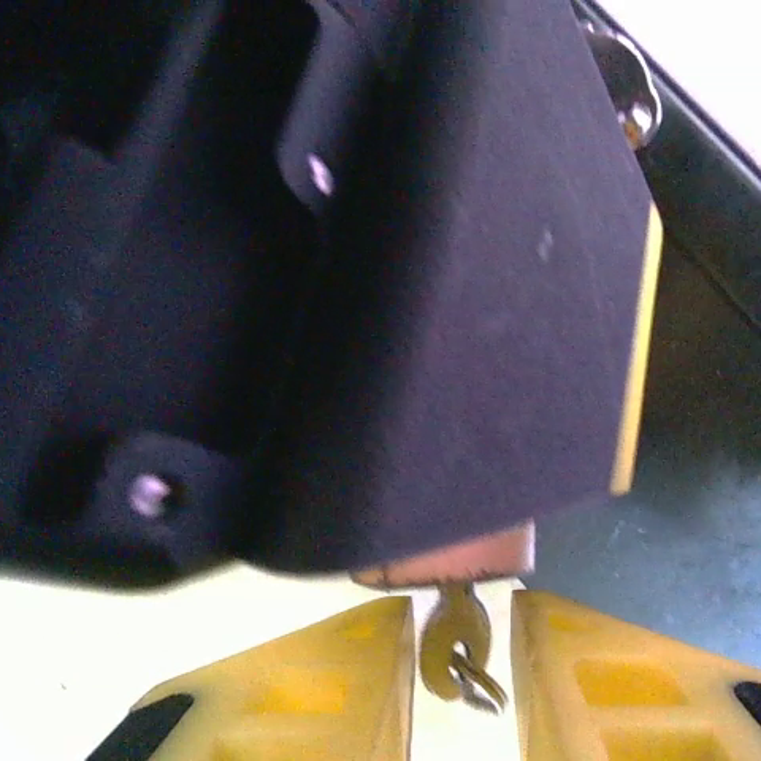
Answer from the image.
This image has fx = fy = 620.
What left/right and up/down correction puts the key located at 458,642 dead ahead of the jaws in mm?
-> left 1 mm, then down 2 mm
